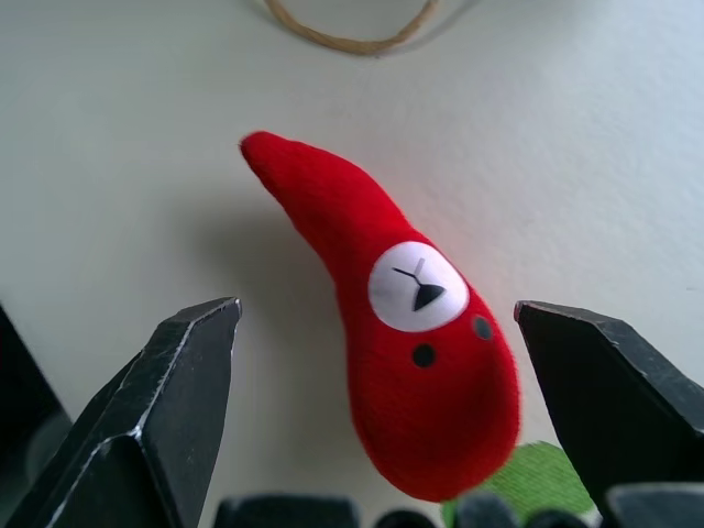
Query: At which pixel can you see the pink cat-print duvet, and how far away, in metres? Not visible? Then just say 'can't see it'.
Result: can't see it
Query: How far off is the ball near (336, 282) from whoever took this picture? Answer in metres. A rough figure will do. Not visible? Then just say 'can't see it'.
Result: can't see it
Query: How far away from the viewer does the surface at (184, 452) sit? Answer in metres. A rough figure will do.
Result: 0.07
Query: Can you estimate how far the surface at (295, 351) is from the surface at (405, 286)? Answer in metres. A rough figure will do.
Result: 0.04
